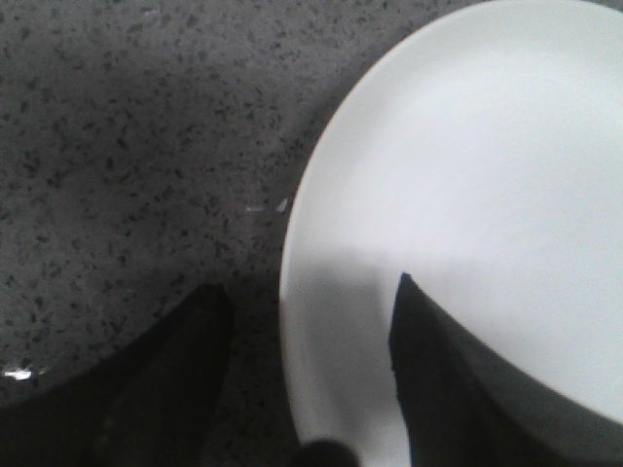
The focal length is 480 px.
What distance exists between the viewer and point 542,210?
0.162m

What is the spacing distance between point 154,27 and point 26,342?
92 millimetres

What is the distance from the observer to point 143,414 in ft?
0.267

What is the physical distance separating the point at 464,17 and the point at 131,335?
130 millimetres

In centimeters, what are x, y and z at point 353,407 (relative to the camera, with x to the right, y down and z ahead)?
(1.2, 5.4, 13.3)

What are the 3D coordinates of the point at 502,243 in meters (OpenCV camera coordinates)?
(0.062, 0.010, 0.156)

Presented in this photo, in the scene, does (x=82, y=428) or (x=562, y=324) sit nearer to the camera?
(x=82, y=428)

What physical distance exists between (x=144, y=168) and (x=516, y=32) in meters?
0.122

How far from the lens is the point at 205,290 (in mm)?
117

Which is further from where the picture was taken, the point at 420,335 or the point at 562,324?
the point at 562,324

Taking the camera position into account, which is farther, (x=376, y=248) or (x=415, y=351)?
(x=376, y=248)

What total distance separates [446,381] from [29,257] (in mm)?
105

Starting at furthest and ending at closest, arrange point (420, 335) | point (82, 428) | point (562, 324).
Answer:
1. point (562, 324)
2. point (420, 335)
3. point (82, 428)

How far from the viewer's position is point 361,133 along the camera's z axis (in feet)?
0.445

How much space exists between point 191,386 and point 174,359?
0.012 meters

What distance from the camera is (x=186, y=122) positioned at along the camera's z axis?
0.454 feet

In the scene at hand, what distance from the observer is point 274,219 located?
14.1 cm

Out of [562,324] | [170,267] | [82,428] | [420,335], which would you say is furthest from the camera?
[562,324]

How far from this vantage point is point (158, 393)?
0.086 m

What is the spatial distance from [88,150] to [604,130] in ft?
0.562

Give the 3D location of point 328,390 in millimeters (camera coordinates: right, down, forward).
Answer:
(4, 48, 129)

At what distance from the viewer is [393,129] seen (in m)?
0.147

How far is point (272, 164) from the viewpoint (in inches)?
5.64
